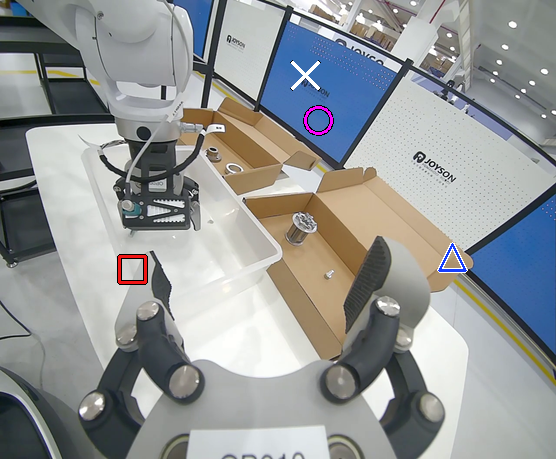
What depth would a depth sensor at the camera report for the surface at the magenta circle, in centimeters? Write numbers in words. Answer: Two hundred twenty-two centimetres
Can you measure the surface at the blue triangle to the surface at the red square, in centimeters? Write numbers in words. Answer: Sixty-six centimetres
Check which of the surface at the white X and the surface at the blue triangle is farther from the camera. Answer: The surface at the white X
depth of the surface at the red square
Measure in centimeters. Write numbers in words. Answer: Thirty-one centimetres
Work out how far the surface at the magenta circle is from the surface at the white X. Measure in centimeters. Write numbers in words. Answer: Forty-nine centimetres
